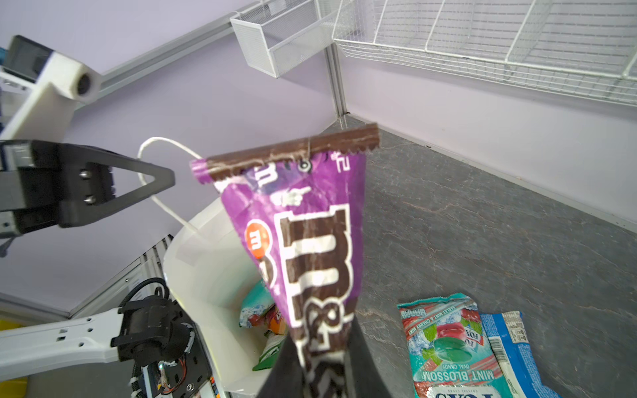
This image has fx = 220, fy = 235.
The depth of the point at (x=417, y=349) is 14.1 inches.
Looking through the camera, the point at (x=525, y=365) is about 12.3 inches away.
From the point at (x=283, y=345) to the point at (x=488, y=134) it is 24.6 inches.
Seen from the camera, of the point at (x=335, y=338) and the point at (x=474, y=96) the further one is the point at (x=474, y=96).
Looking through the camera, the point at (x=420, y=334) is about 14.4 inches away.
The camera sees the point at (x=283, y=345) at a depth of 2.8 inches.
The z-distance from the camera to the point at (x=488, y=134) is 20.3 inches.
